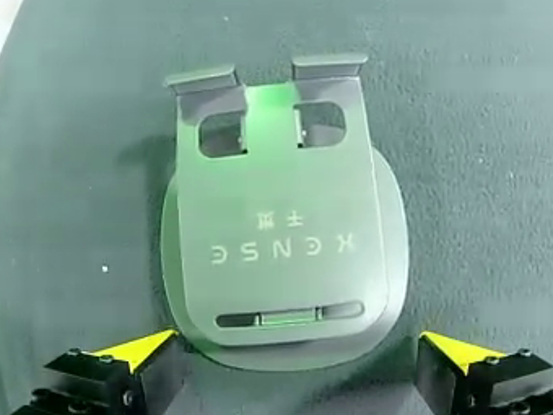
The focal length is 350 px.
How far away does the point at (5, 168) sit from the point where this was shot?

around 5.0 in

Please give distance of the point at (285, 352) from the point at (443, 119).

around 4.0 in

Compute the depth of the point at (285, 352) in camera coordinates.

around 4.3 in

Is the point at (215, 95) less than 3 in from the camera?

no

How far are the point at (441, 214) and the point at (176, 336) from each other?

around 4.0 in

The point at (5, 168) and the point at (423, 186): distance?

around 7.3 in

What distance separates the point at (176, 336) from the camera?

around 4.2 in

